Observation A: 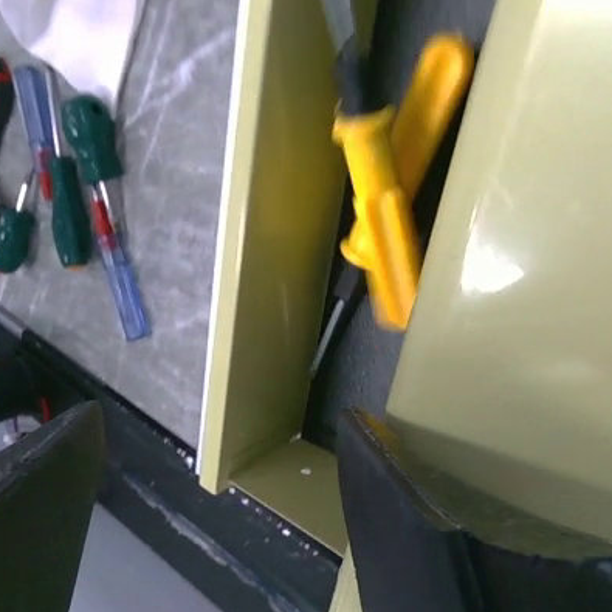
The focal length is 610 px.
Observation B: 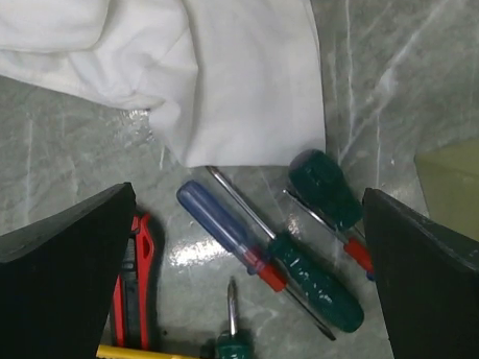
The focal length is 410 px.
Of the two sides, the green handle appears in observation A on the left.
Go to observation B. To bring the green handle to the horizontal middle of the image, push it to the left.
